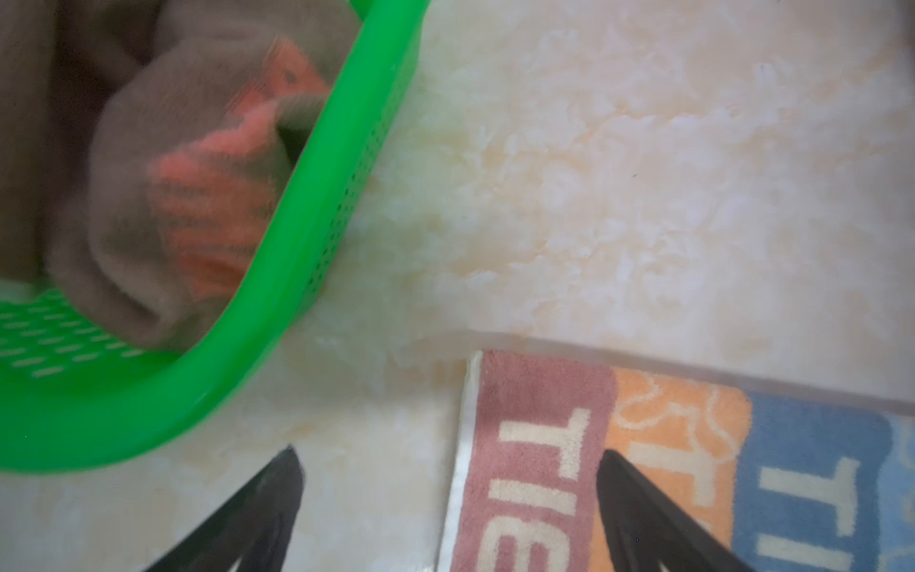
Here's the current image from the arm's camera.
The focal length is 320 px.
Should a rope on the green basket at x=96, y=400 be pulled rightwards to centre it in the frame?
yes

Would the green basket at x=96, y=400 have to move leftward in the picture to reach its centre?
no

